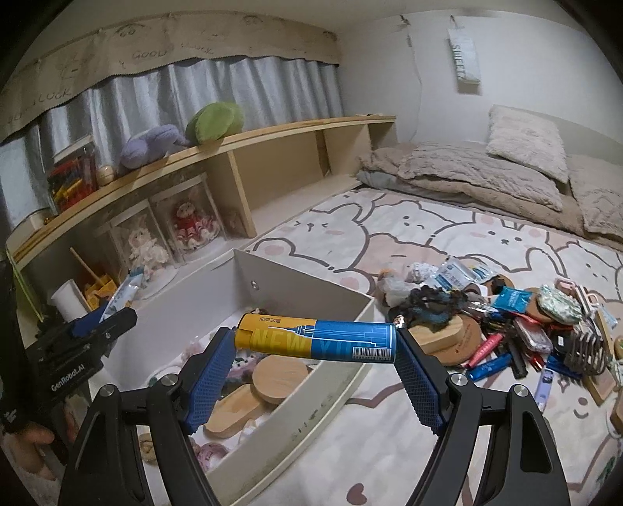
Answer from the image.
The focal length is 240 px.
Prompt: Please tell me the depth of the point at (250,94) as seen from the camera. Use centimeters. Round it. Spell it out.
Response: seventy-nine centimetres

Prompt: Please tell me the depth of the point at (270,389) as seen from the camera. Use centimeters. Round it. Spell it out.
Response: twenty-five centimetres

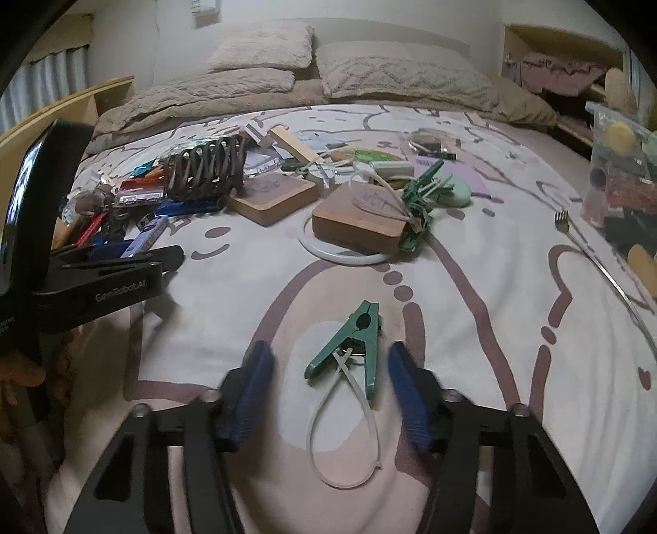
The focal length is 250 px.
Prompt: Please tell me the depth of the point at (249,140) as seen from the camera. Use centimeters. Round it. Spell it out.
Response: thirty-one centimetres

Prompt: Please tell me the depth of the point at (335,482) as seen from the camera. Use centimeters. Round it. Spell it out.
Response: eight centimetres

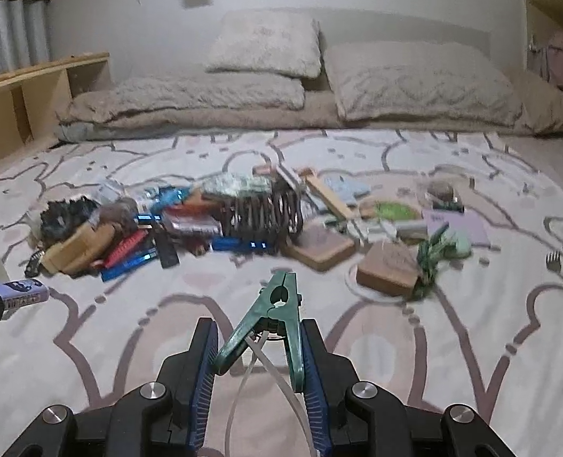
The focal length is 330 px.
Prompt: Please tell me the depth of the point at (97,339) as seen from the camera. Use centimeters. Round it. Spell it out.
Response: twenty-seven centimetres

Prompt: Please tell me the depth of the point at (57,84) as seen from the camera. Use centimeters. Round it. Spell it out.
Response: ninety-three centimetres

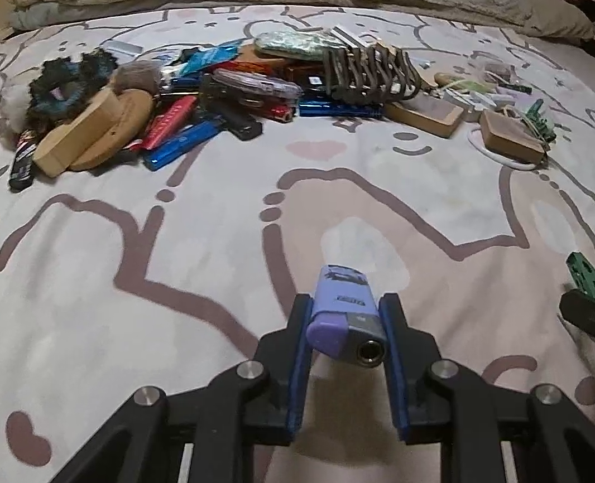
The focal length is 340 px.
Prompt: Please tell me the depth of the point at (86,60) as seen from the camera. Use centimeters. Round it. Spell it out.
Response: twenty-three centimetres

Prompt: Please tell me the depth of the point at (169,176) as seen from the camera. Use centimeters. Round it. Spell it out.
Response: twenty-four centimetres

